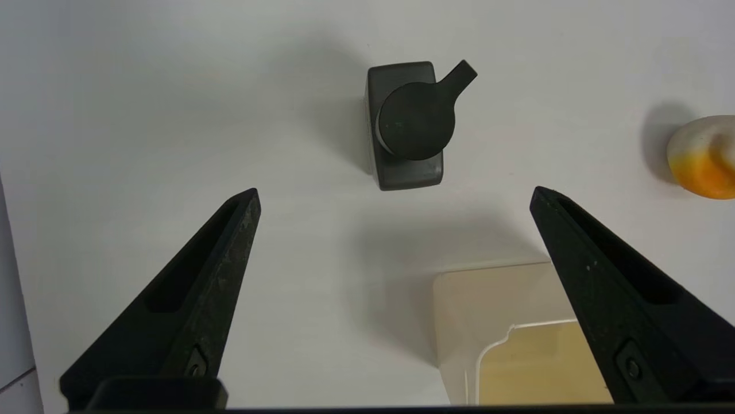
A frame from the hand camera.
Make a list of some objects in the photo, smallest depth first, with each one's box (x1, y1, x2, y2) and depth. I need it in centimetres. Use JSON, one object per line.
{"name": "beige plastic bin", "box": [434, 263, 612, 405], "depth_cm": 19.5}
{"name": "black rectangular bottle", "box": [365, 62, 443, 191], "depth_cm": 19.6}
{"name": "white and orange object", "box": [667, 116, 735, 200], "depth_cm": 26.8}

